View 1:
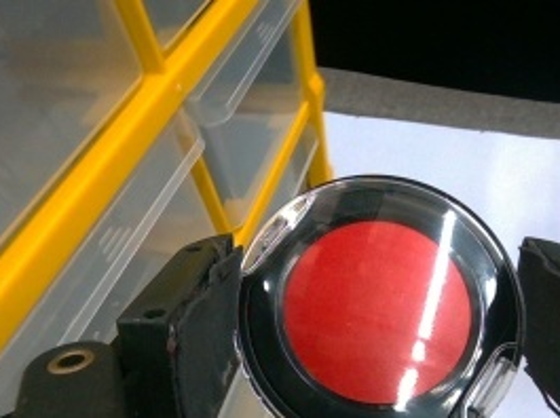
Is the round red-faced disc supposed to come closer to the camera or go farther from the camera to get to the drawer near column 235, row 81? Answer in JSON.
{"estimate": "farther"}
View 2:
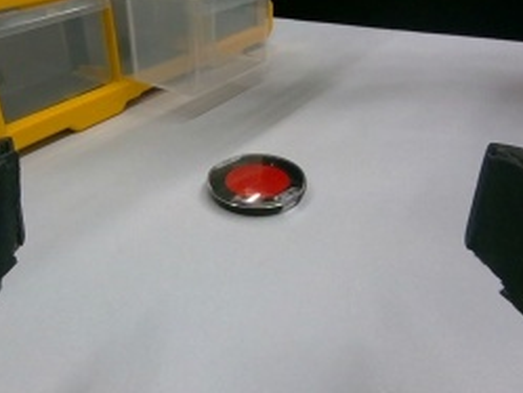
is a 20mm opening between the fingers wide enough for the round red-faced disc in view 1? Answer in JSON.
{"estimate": false}
